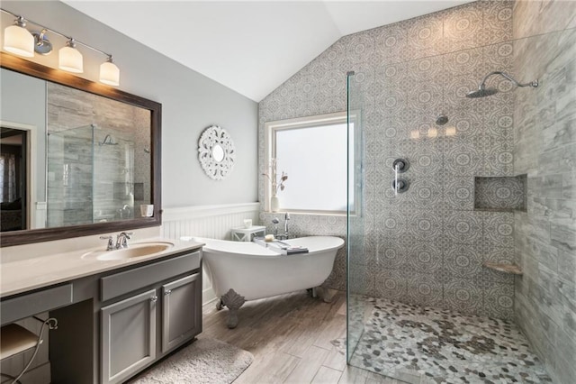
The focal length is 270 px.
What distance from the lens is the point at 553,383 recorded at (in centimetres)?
163

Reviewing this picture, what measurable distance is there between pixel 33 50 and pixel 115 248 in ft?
4.29

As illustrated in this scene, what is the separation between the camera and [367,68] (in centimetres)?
306

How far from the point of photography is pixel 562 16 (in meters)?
1.62

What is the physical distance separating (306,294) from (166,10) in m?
2.99

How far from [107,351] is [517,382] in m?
2.49

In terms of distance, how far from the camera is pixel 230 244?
8.95ft

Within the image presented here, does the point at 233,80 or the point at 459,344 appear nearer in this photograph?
the point at 459,344

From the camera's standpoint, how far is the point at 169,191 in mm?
2490

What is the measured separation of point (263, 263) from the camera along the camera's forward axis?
238 cm

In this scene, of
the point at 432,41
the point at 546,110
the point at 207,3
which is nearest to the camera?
the point at 546,110

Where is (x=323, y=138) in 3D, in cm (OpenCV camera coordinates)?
(46, -69, 341)

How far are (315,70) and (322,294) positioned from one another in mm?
2664

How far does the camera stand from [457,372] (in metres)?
1.76

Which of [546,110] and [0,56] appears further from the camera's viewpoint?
[546,110]

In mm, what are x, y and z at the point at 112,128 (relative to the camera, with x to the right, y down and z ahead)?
(-1366, -495, 2072)

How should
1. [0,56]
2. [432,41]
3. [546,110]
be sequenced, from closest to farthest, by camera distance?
[0,56] → [546,110] → [432,41]

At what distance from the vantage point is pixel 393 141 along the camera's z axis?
276 centimetres

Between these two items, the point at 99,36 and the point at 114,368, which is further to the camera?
the point at 99,36

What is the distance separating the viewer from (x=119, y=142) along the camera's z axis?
6.96ft

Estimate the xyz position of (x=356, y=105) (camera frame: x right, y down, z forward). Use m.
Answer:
(0.61, -0.76, 2.36)

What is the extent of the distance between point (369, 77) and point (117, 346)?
9.93ft

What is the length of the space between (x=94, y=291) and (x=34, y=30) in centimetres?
161
